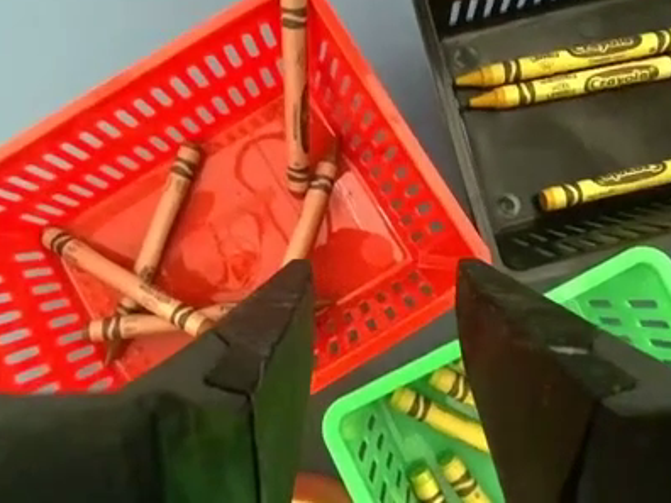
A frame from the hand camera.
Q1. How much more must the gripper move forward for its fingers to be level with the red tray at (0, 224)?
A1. Around 8.4 cm to go.

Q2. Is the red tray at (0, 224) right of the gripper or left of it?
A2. Looks like left.

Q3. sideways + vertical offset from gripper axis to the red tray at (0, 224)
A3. You'd move 12.9 cm to the left and 2.3 cm down.

